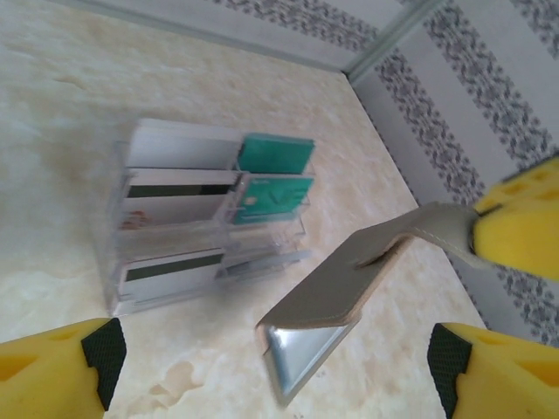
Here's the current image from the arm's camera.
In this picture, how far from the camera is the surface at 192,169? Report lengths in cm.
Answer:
26 cm
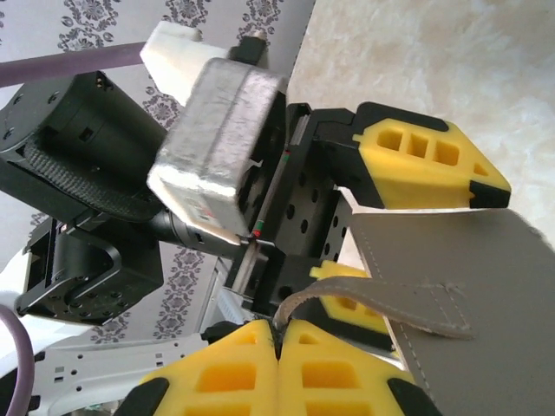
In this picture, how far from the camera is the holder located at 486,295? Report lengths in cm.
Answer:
10 cm
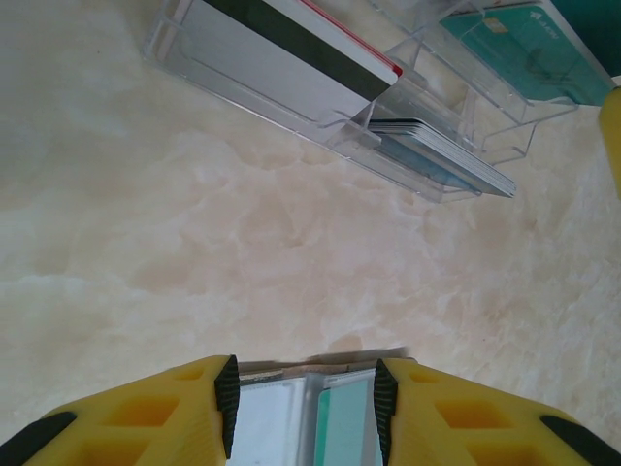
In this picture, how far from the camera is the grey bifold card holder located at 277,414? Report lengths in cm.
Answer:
20 cm
